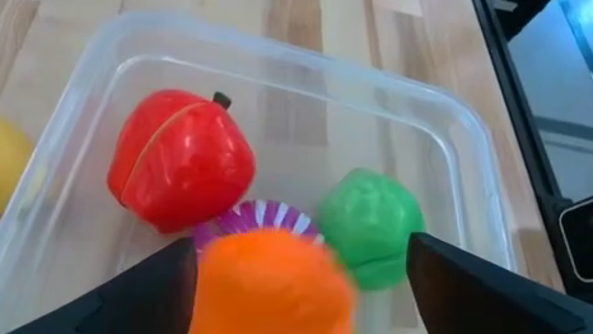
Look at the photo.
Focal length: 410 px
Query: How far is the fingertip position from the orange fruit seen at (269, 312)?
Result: 2.2 cm
